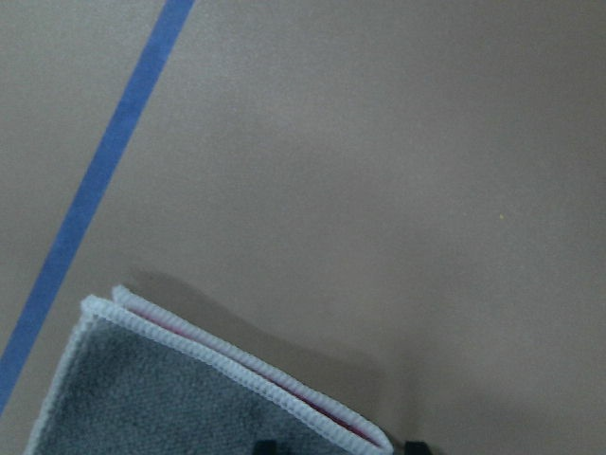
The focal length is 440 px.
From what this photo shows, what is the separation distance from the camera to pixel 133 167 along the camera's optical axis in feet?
0.549

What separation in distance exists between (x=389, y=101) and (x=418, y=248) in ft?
0.175

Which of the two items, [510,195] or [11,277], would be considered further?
[11,277]

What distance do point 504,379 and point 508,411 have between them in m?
0.012

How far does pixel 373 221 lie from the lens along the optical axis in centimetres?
15.8

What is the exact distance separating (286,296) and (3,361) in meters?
0.120

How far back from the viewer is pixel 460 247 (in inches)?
6.08

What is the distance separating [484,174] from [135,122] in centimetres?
13.0

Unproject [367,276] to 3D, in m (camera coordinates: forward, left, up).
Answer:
(0.158, -0.023, -0.018)

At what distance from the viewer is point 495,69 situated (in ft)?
0.496

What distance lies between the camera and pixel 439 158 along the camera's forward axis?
154 mm

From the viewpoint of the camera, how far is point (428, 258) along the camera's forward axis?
15.6 centimetres

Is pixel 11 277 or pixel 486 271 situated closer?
pixel 486 271

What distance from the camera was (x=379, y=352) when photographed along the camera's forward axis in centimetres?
15.9

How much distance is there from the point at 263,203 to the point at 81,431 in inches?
4.38

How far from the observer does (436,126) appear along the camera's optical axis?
15.4 centimetres

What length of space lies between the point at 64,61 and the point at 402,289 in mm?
156

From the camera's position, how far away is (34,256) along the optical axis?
0.173 m

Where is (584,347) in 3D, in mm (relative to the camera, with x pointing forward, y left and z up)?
(151, -98, -42)

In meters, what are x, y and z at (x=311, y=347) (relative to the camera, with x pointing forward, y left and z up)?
(0.162, -0.003, -0.045)
